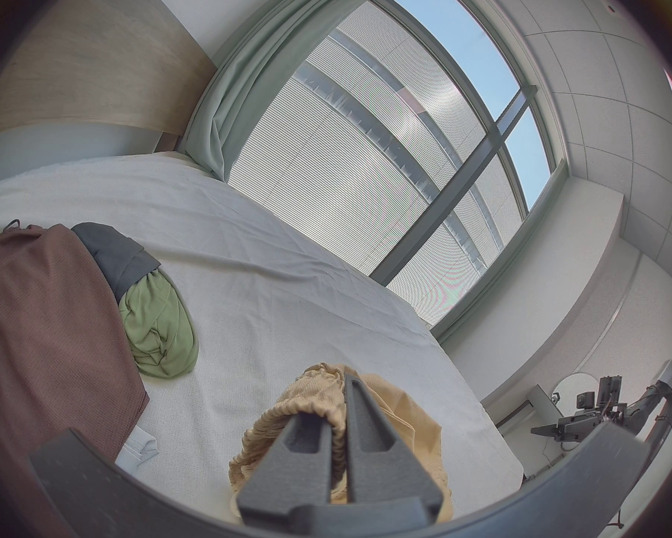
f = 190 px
### Looking at this photo, what's the depth of point (274,195)? Tell me briefly.
Seen from the camera, point (274,195) lies at a depth of 1080 mm.

### please estimate depth for point (288,111)
Tell me briefly.
From the viewpoint of this photo, point (288,111) is 866 mm away.

### Of point (175,294) and point (295,182), which one is farther from the camera? Tell me briefly.
From the camera's viewpoint, the farther of point (295,182) and point (175,294) is point (295,182).

### please estimate depth for point (469,382)
Tell me briefly.
Measured from the camera, point (469,382) is 1438 mm away.

### need distance point (175,294) to point (469,382)
Tell me briefly.
The real-world distance between point (175,294) and point (469,382) is approximately 2181 mm.

### please estimate depth for point (228,230)
Tell me briefly.
The depth of point (228,230) is 531 mm.

### how far is it point (274,195) to point (228,230)
Tell me briefly.
Taking depth into account, point (274,195) and point (228,230) are 635 mm apart.

